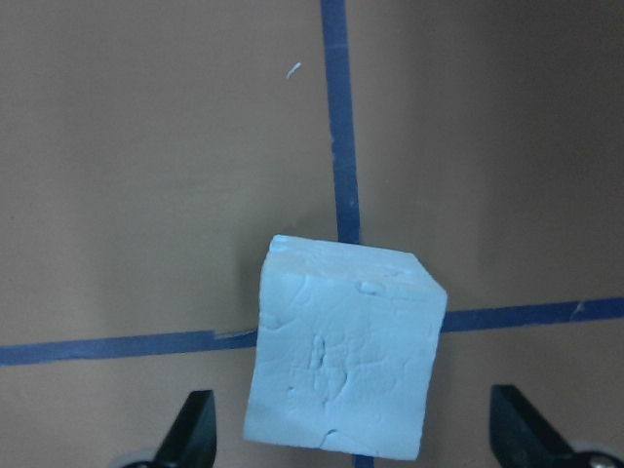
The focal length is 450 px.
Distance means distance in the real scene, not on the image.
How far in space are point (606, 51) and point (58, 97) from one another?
0.738 feet

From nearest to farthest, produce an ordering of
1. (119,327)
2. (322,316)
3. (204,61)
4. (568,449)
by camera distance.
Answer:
1. (568,449)
2. (322,316)
3. (204,61)
4. (119,327)

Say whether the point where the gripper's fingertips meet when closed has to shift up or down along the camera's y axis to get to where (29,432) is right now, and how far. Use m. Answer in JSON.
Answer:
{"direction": "down", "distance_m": 0.037}

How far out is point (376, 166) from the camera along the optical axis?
191mm

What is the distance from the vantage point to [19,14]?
0.180m

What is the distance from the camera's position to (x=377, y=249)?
195mm

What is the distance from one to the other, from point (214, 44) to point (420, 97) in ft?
0.283

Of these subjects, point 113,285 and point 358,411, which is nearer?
point 358,411

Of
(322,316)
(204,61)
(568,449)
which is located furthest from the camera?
(204,61)

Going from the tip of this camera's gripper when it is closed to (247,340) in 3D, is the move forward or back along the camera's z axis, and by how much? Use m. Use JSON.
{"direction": "forward", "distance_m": 0.047}

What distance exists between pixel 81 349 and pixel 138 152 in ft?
0.312

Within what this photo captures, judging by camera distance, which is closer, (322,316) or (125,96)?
(322,316)

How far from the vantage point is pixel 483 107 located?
0.187 meters

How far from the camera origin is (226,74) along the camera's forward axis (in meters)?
0.184

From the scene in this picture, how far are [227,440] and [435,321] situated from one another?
130 mm

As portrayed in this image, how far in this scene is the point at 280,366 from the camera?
0.476ft

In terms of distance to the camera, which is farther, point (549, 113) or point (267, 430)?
point (549, 113)

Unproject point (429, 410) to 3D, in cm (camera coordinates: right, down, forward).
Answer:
(5.4, 8.3, 21.4)

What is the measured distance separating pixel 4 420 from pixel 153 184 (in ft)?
0.451

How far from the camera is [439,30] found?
181 mm

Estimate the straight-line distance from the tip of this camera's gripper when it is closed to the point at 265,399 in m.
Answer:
0.031

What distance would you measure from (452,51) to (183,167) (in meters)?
0.121

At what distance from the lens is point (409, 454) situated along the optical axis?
0.150 m

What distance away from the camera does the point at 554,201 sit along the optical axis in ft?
0.638

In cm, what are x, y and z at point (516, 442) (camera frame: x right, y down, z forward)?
(5.6, 5.8, 12.6)

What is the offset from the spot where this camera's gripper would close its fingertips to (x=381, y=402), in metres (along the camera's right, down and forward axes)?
(0.009, -0.003, -0.013)

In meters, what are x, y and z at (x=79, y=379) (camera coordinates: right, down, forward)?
(-0.110, 0.067, 0.210)
